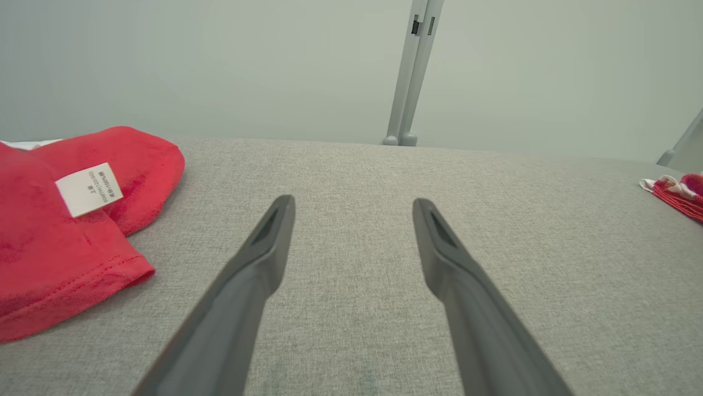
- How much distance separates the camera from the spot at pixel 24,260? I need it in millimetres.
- Approx. 143 mm.
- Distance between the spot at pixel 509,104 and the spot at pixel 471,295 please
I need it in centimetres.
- Approx. 79.0 cm.
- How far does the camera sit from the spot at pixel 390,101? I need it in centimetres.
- Approx. 65.8 cm.
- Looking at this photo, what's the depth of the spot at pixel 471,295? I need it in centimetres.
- Approx. 6.9 cm.
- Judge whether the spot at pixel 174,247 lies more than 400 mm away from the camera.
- No.
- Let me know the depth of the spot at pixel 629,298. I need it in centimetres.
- Approx. 21.5 cm.
